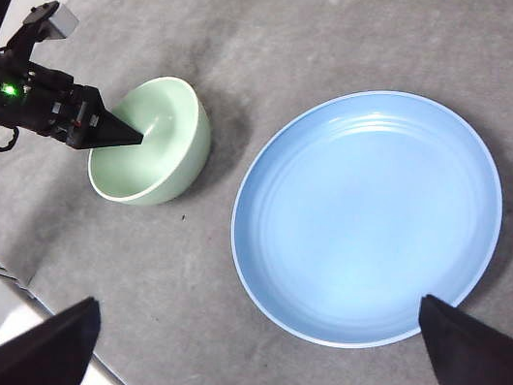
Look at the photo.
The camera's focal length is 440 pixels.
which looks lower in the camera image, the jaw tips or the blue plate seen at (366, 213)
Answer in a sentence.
In the camera image, the jaw tips appear lower than the blue plate seen at (366, 213).
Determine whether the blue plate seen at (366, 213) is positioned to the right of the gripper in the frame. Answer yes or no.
yes
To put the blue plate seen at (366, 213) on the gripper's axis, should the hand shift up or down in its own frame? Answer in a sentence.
In gripper coordinates, pointing straight at the blue plate seen at (366, 213) requires the gripper to move down.
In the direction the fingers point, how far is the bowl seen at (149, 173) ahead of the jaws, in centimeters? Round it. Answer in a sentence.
Along the gripper's pointing direction, the bowl seen at (149, 173) lies ahead of the fingertips by 34 centimeters.
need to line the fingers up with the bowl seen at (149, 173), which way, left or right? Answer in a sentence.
Relative to my fingers, the bowl seen at (149, 173) is on my left.
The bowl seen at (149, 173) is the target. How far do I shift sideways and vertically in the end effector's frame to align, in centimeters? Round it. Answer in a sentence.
To line the gripper up with the bowl seen at (149, 173) in its own frame, it should move 12 centimeters left and 6 centimeters down.
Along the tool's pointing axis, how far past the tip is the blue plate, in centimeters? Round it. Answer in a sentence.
The blue plate lies ahead of the gripper tips, along the gripper axis, by 21 centimeters.
